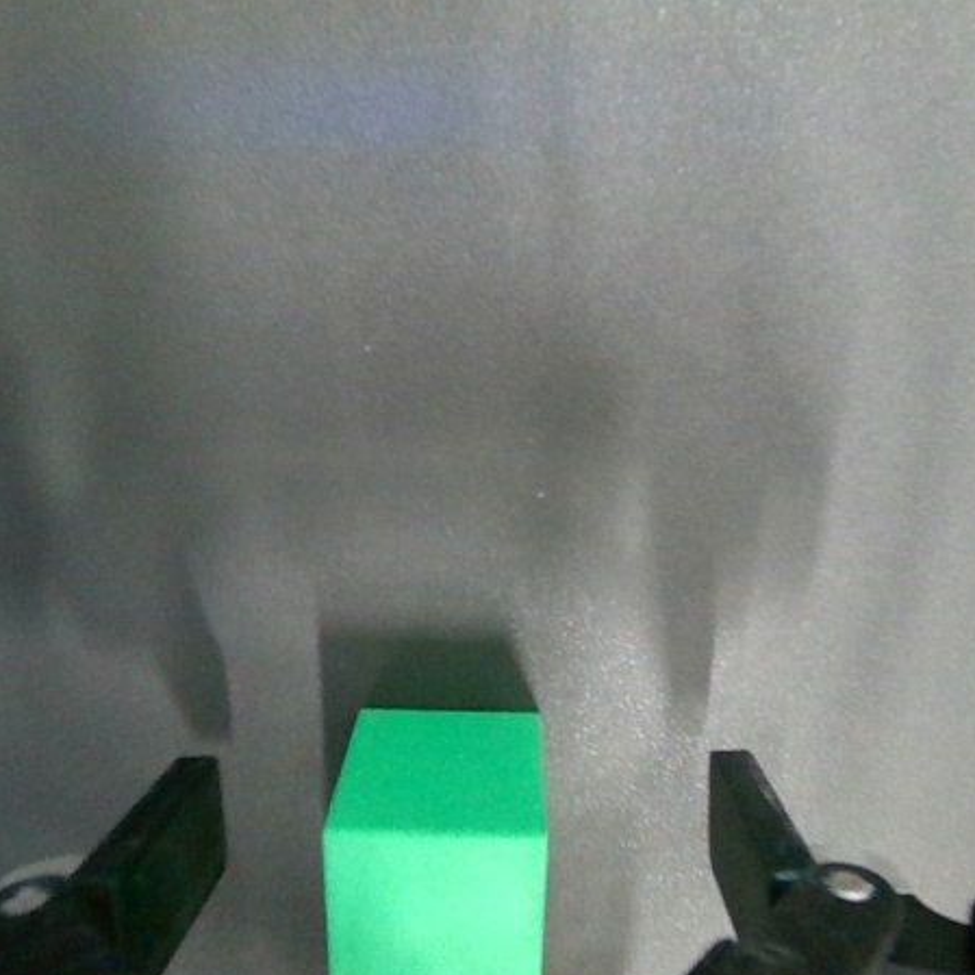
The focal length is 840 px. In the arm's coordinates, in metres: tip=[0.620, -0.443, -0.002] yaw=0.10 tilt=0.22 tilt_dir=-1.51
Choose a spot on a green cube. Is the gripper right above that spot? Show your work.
Green cube: at (439, 852)
Spot straight below the gripper: (468, 809)
Gap right in the picture ≈ -0.001 m
Gap up in the picture ≈ 0.020 m (measured parallel to the ground, though from here the point appears below the landing spot)
Picture right, in the arm's axes = (cos(yaw), sin(yaw)) = (cos(0.10), sin(0.10)) = (0.995, 0.100)
Picture up, in the arm's axes = (-sin(yaw), cos(yaw)) = (-0.100, 0.995)
Move = gap right * picture right + gap up * picture up = -0.001 * (0.995, 0.100) + 0.020 * (-0.100, 0.995) = (-0.003, 0.020) m
Goal = tip + move = (0.620, -0.443) + (-0.003, 0.020) = (0.617, -0.423) m
Length of the move = sqrt((-0.003)^2 + 0.020^2) = 0.02022 m
Lined up (within 0.02 m)? 0.02022 >= 0.02, so no
